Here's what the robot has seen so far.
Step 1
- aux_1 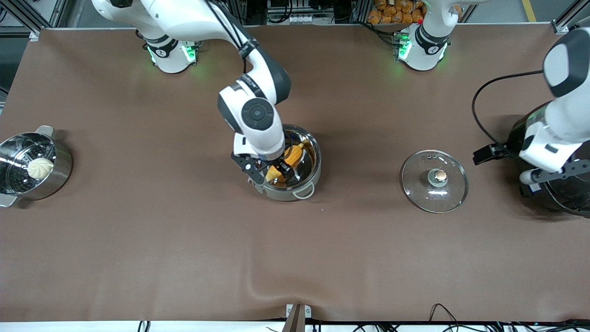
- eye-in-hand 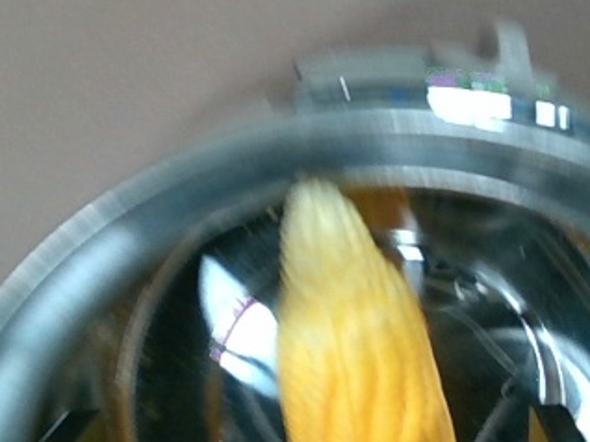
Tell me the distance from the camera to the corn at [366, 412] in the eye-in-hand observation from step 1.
17.2 cm
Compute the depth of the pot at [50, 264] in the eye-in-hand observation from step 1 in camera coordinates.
16.2 cm
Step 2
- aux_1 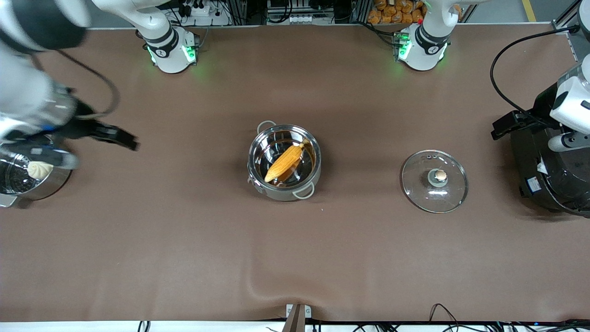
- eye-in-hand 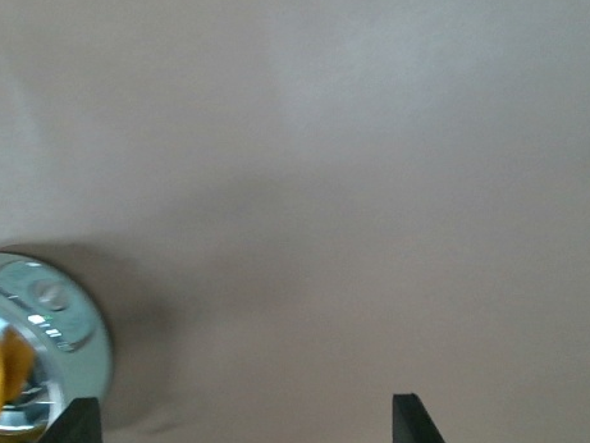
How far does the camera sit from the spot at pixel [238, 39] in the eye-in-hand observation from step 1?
28.9 cm
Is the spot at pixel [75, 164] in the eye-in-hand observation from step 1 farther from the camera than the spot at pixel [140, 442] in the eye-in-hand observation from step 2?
no
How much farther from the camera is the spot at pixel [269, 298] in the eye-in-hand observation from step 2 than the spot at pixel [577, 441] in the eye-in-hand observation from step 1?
46.3 cm
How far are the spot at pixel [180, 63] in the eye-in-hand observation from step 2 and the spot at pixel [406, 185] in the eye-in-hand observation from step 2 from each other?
28.4 cm
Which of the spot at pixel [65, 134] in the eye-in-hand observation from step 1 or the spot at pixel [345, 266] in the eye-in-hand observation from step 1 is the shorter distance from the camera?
the spot at pixel [345, 266] in the eye-in-hand observation from step 1
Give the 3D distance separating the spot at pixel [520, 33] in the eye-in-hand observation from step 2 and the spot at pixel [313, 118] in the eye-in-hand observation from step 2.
23.2 cm
